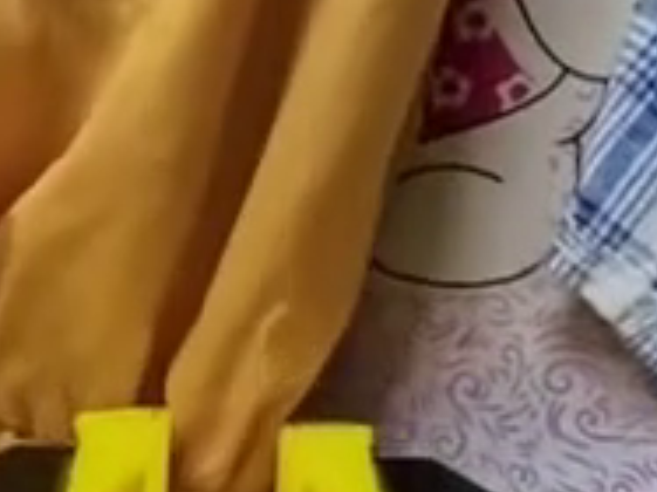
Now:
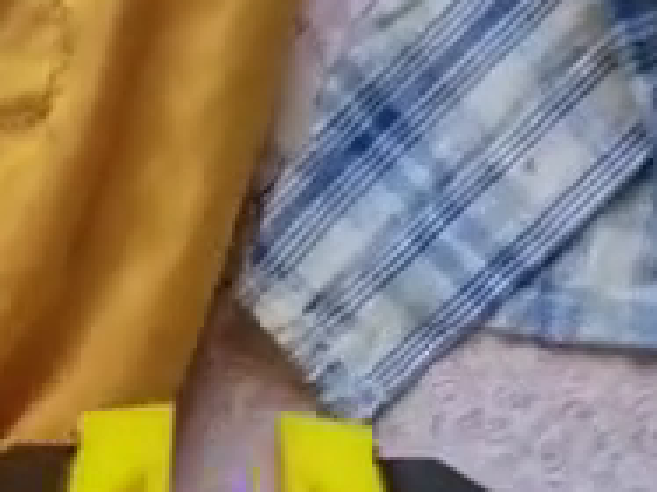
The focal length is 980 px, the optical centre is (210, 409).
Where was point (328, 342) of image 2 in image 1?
out of view
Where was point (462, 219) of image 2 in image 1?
out of view
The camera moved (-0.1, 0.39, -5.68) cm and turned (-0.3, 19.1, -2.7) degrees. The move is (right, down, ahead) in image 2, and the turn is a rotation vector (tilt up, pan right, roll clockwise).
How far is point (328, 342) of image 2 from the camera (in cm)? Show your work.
In image 1: out of view, so can't triangulate
Depth by eye: about 21.7 cm
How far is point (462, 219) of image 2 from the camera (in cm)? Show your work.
In image 1: out of view, so can't triangulate
Depth by eye: about 21.4 cm
